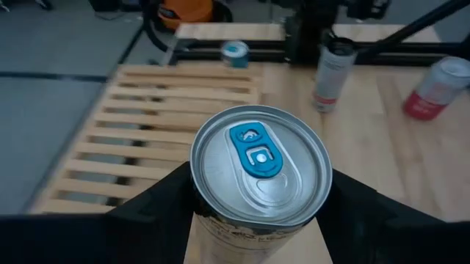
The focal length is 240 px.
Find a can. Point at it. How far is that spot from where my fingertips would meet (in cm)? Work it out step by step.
Where the fingertips would meet: at (258, 175), depth ≈ 11.0 cm
Can: at (260, 160), depth ≈ 7.4 cm
Ahead = object depth − fingertip depth = 7.4 − 11.0 = -3.6 cm
Right of the fingertips ≈ -0.3 cm
Down from the fingertips ≈ -1.1 cm
Distance = √(ahead² + right² + down²) = √((-3.6)² + (-0.3)² + (-1.1)²) = 3.8 cm
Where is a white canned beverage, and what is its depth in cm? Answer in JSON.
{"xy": [338, 55], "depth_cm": 41.2}
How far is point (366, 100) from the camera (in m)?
0.55
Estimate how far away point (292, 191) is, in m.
0.07
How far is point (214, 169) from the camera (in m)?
0.08
